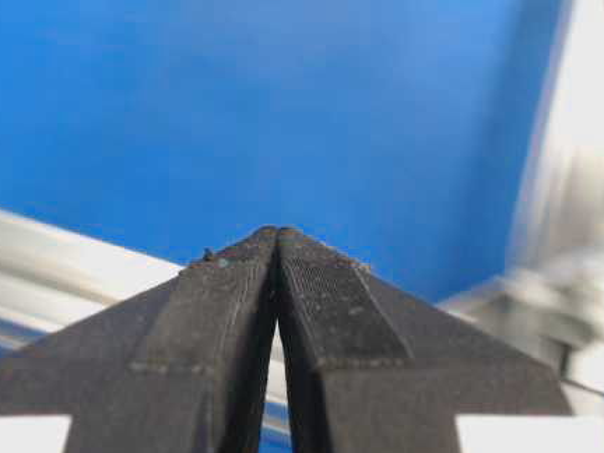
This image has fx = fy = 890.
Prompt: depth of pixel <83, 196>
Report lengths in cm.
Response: 28.5 cm.

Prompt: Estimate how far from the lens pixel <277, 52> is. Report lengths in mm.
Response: 329 mm.

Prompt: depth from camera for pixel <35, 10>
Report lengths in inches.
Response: 12.9 in.

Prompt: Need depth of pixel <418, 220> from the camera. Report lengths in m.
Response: 0.294 m.

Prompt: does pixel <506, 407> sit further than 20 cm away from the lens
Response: No.

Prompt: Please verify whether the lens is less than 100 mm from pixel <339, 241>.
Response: No.

